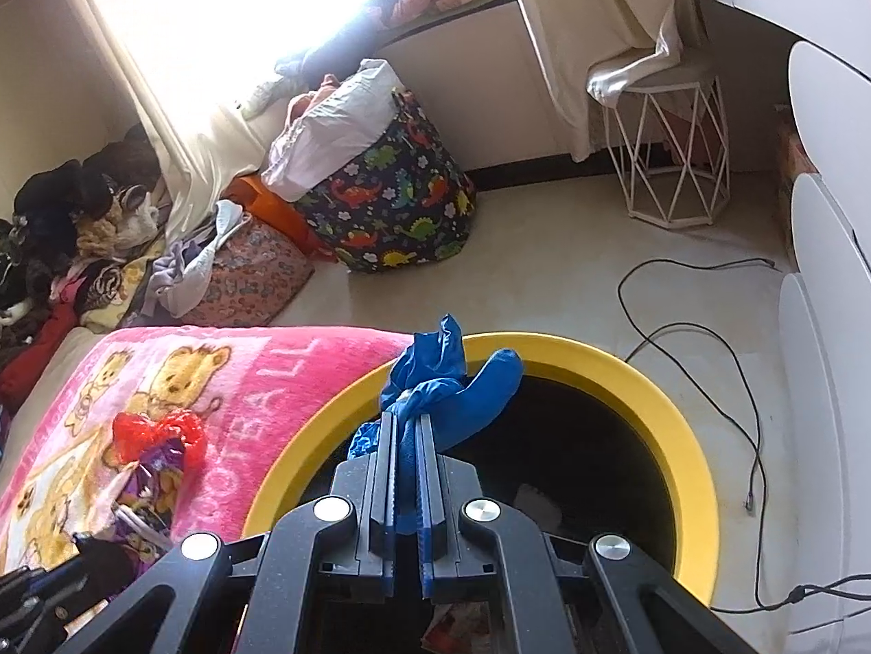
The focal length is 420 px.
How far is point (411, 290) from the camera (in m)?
1.28
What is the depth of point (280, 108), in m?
1.53
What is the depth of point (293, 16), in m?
1.49
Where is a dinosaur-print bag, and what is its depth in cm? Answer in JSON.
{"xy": [401, 205], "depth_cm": 117.0}
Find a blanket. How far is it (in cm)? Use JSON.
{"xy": [253, 385], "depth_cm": 39.4}
